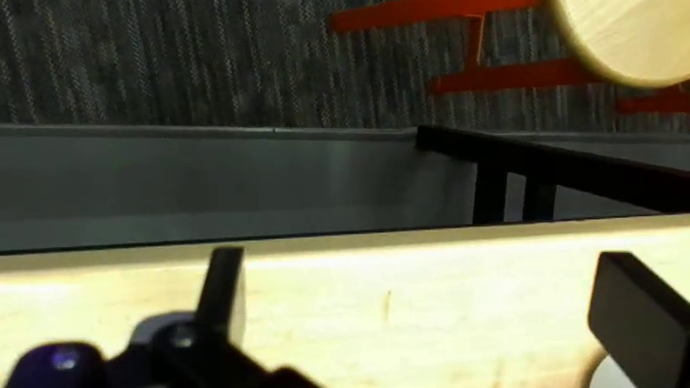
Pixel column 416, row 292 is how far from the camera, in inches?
around 15.9 in
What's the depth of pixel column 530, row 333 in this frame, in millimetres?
around 439 mm
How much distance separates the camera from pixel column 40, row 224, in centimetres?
around 122.3 cm
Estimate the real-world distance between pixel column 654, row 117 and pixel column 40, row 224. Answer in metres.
around 1.478 m
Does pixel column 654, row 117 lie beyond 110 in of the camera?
nope
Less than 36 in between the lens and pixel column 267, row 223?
nope
